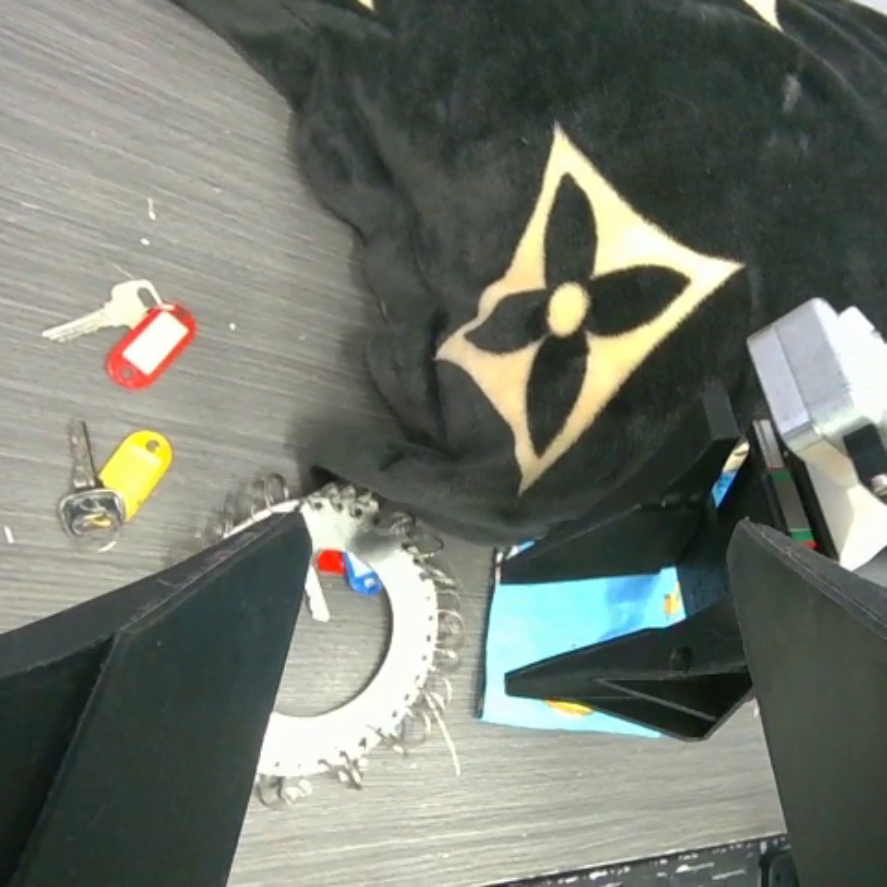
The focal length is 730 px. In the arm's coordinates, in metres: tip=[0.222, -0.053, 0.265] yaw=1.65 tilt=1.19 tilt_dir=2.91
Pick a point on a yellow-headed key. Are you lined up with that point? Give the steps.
Yellow-headed key: pixel (139, 462)
Where the gripper would land, going straight down: (200, 563)
Offset right in the image ≈ -0.032 m
Offset up in the image ≈ 0.045 m
Image right, in the arm's axes = (cos(yaw), sin(yaw)) = (cos(1.65), sin(1.65)) = (-0.079, 0.997)
Image up, in the arm's axes = (-sin(yaw), cos(yaw)) = (-0.997, -0.079)
Move = offset right × image right + offset up × image up = -0.032 × (-0.079, 0.997) + 0.045 × (-0.997, -0.079) = (-0.042, -0.035) m
Goal = tip + move = (0.222, -0.053) + (-0.042, -0.035) = (0.180, -0.088) m
Length of the move = √((-0.042)² + (-0.035)²) = 0.055 m
Lined up (within 0.02 m)? 0.055 ≥ 0.02, so no
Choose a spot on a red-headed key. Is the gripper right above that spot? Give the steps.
Red-headed key: pixel (146, 352)
Where the gripper would land, going straight down: (200, 563)
Offset right in the image ≈ -0.034 m
Offset up in the image ≈ 0.098 m
Image right, in the arm's axes = (cos(yaw), sin(yaw)) = (cos(1.65), sin(1.65)) = (-0.079, 0.997)
Image up, in the arm's axes = (-sin(yaw), cos(yaw)) = (-0.997, -0.079)
Move = offset right × image right + offset up × image up = -0.034 × (-0.079, 0.997) + 0.098 × (-0.997, -0.079) = (-0.095, -0.042) m
Goal = tip + move = (0.222, -0.053) + (-0.095, -0.042) = (0.127, -0.095) m
Length of the move = √((-0.095)² + (-0.042)²) = 0.104 m
Lined up (within 0.02 m)? 0.104 ≥ 0.02, so no
